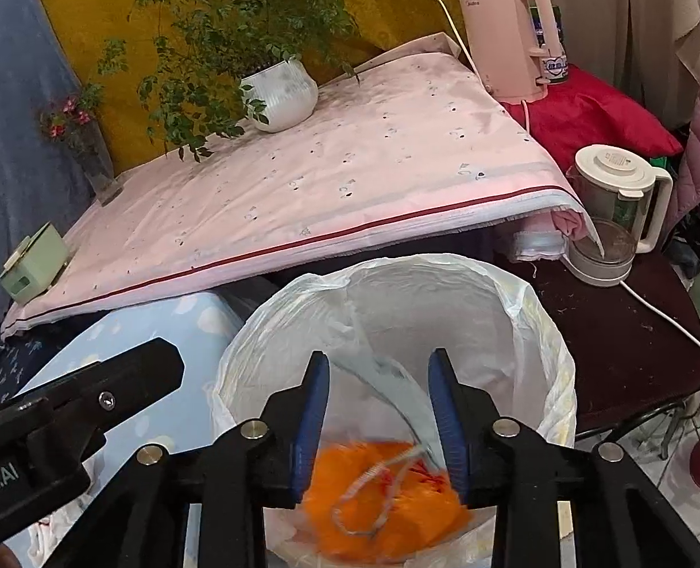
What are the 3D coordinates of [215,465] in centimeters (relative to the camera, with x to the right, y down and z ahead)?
(-3.0, 4.0, 6.7)

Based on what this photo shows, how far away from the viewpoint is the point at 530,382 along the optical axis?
0.214 meters

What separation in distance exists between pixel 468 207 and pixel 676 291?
487 millimetres

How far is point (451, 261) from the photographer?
26.9cm

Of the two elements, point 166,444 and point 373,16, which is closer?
point 166,444

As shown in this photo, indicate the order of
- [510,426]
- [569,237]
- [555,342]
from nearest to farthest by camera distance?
[510,426] → [555,342] → [569,237]

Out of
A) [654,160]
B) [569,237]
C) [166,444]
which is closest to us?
[166,444]

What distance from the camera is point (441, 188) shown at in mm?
313

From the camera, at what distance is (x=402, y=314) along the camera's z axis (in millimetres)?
328

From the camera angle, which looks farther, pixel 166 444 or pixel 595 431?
pixel 595 431

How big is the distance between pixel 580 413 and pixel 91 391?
20.34 inches

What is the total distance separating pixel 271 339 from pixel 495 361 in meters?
0.194

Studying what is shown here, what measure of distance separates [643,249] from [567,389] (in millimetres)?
519

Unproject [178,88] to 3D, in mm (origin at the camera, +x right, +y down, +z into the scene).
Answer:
(-329, -360, 539)

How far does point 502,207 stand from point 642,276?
1.410 feet

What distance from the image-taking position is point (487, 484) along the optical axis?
6.3 centimetres

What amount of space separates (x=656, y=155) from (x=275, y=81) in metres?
0.746

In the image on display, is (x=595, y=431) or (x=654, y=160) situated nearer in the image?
(x=595, y=431)

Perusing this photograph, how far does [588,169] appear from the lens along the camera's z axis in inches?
16.24

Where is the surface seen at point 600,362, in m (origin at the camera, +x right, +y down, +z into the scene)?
(0.366, 0.120, 0.421)

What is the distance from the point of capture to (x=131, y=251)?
19.45 inches

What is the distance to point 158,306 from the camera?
42.2 cm

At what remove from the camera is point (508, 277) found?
23.8 cm
